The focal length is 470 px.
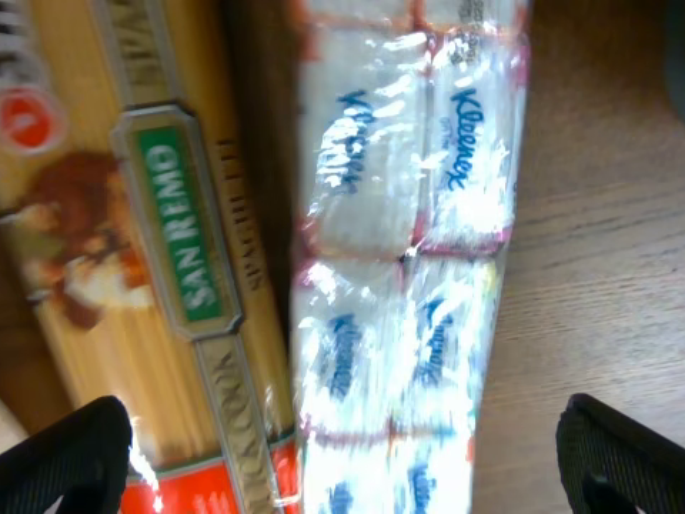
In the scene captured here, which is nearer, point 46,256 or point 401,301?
point 401,301

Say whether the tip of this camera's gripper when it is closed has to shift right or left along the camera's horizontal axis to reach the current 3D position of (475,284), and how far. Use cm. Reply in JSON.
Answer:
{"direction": "right", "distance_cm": 3.4}

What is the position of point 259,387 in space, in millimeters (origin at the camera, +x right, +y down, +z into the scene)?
(-32, 51, 181)

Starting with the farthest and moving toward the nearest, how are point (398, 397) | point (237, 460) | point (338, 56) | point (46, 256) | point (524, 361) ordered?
1. point (524, 361)
2. point (237, 460)
3. point (46, 256)
4. point (398, 397)
5. point (338, 56)

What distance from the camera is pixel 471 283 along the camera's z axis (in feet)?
0.414

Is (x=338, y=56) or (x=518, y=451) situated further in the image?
(x=518, y=451)

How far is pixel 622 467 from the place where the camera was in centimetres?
7.6

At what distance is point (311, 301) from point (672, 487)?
0.082 meters

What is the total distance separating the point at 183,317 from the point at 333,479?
0.076m

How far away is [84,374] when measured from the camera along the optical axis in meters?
0.171

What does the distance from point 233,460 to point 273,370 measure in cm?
3.9

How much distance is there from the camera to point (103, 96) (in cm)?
14.2

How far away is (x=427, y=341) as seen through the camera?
12.6 cm

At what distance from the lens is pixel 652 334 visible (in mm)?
208

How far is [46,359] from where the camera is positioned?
0.199 metres

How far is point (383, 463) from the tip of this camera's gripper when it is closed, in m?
0.048

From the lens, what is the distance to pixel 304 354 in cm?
12.4

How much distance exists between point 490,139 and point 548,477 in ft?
0.632

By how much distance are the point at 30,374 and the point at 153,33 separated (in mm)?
152

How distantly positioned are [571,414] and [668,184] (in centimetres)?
14.5

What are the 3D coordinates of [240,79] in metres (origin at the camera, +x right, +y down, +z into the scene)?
(-0.037, -0.065, 0.171)

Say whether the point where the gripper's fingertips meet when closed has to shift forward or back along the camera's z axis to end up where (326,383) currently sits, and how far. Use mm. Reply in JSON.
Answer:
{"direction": "forward", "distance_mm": 31}

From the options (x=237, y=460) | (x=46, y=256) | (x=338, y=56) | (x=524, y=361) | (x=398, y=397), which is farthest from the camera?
(x=524, y=361)

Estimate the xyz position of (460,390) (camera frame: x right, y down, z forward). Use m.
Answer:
(0.034, 0.038, 0.131)

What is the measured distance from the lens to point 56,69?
138 millimetres

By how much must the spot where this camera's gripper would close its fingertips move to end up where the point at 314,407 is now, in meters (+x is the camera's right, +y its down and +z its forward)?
(-0.010, 0.008, 0.033)

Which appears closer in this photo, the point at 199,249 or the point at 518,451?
the point at 199,249
